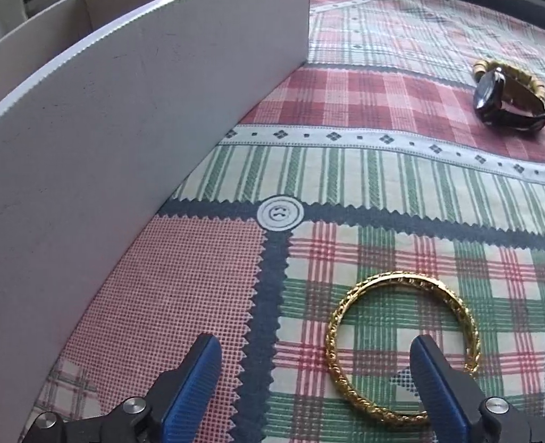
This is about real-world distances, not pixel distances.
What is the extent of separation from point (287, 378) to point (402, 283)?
0.066 m

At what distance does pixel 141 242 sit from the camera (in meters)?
0.162

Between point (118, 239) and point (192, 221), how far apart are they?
0.129 feet

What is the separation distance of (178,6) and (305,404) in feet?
0.581

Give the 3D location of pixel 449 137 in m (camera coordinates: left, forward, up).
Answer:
(-0.118, 0.195, 0.060)

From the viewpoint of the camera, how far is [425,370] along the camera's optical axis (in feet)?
0.288

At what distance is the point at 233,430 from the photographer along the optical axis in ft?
0.343

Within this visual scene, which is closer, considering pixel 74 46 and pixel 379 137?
pixel 74 46

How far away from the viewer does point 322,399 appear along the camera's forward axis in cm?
11.0

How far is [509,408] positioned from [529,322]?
0.288 ft

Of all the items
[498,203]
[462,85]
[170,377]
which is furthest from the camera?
[462,85]

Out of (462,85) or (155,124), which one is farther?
(462,85)

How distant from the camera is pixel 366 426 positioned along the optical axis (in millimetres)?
102

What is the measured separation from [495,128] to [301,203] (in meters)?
0.171

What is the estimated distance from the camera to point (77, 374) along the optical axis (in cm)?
12.1

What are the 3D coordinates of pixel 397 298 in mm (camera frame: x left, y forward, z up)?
(-54, 133, -33)

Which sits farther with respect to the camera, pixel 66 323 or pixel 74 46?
pixel 66 323

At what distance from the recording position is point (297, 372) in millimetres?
117

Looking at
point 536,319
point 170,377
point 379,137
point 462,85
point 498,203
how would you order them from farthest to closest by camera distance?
point 462,85
point 379,137
point 498,203
point 536,319
point 170,377

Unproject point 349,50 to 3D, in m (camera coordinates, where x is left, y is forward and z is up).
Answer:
(-0.068, 0.277, 0.165)

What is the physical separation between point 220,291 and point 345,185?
0.278 feet

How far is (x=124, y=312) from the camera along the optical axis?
5.45 inches

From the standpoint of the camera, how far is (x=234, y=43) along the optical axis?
172mm
